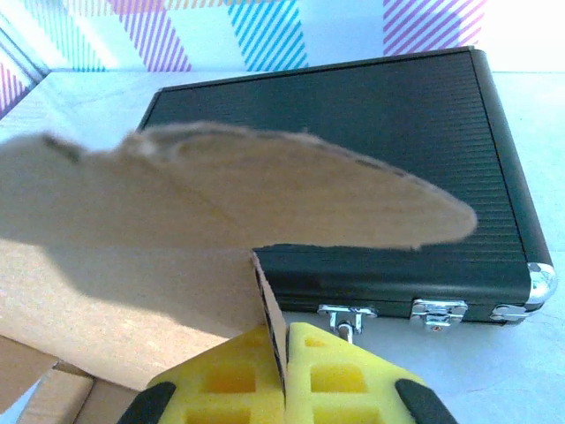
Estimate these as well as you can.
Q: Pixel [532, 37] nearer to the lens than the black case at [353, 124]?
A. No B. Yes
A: A.
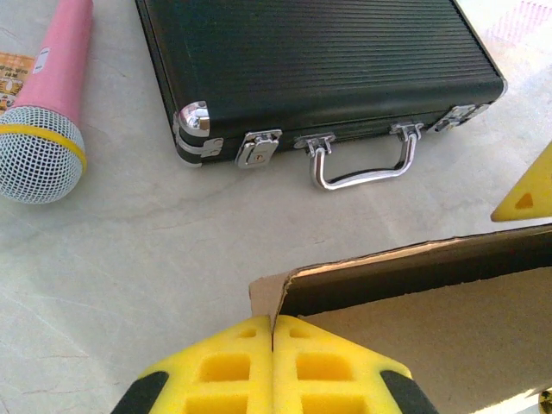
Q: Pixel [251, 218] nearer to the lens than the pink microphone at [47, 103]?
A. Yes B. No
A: B.
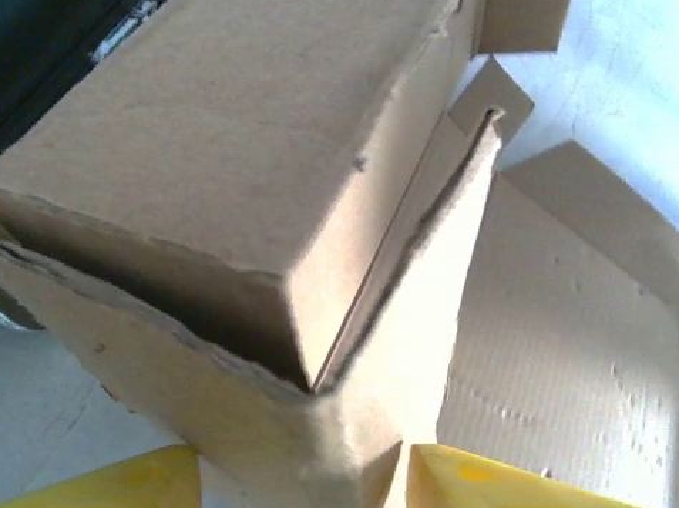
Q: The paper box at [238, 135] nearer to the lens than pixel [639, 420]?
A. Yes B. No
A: A.
